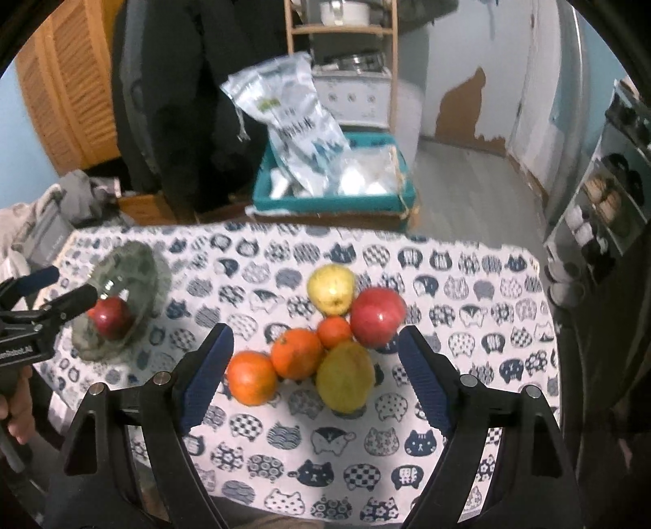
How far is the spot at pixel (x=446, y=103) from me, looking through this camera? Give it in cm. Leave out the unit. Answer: 114.4
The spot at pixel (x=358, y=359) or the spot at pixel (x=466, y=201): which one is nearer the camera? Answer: spot at pixel (x=358, y=359)
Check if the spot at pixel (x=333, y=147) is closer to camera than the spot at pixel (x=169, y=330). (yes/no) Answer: no
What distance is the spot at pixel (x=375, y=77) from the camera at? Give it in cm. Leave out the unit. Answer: 51.8
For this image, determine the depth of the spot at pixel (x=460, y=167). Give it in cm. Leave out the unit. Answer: 119.4
